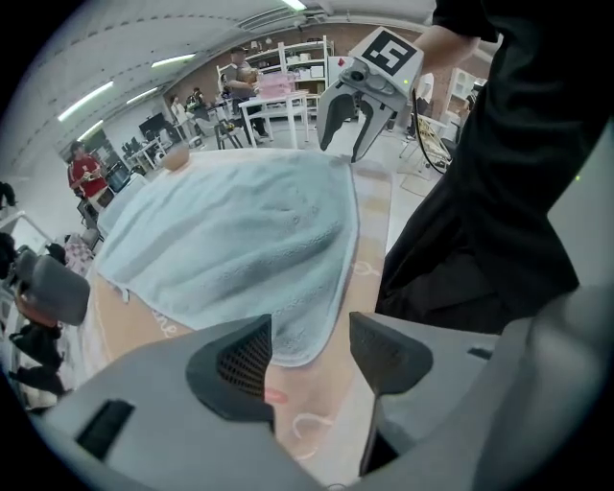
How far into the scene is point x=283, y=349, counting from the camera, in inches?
4.0 inches
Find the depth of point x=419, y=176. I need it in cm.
148.3 centimeters
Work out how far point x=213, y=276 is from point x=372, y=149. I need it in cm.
260.1 centimeters
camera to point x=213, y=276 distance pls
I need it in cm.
13.9 centimeters
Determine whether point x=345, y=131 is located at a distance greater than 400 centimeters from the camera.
no
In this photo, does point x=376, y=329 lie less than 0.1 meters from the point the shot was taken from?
yes
